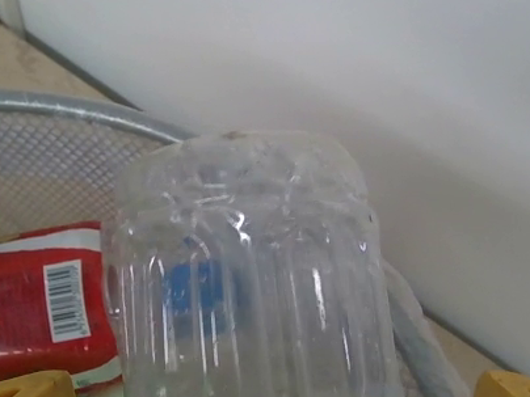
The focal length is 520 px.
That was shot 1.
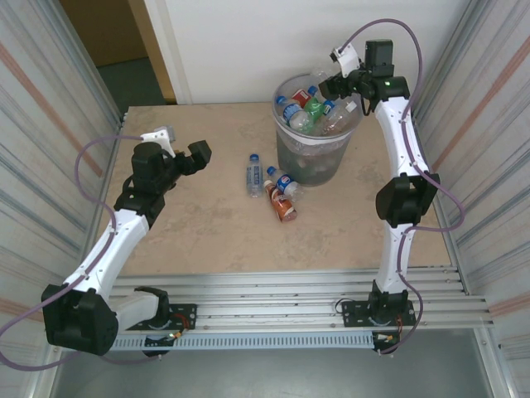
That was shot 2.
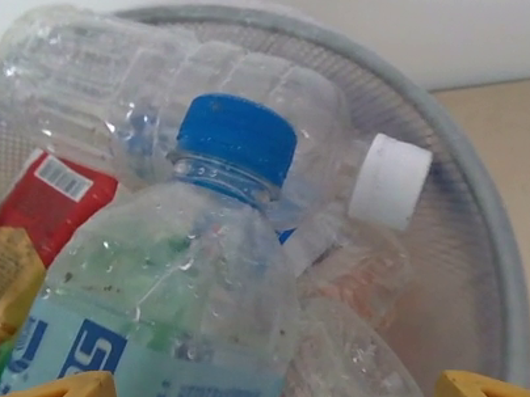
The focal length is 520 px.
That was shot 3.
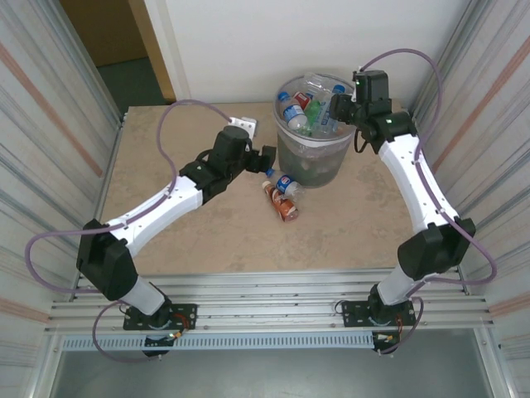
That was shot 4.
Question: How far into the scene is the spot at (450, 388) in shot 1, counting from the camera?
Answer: 5.2 inches

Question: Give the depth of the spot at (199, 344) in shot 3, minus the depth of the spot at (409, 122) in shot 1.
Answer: -10.1 inches

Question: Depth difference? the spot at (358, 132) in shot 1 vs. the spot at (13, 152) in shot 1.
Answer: 9.0 inches

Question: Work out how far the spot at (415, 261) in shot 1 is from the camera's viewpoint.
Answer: 17.7 inches

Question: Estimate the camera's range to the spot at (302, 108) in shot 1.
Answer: 16.7 inches

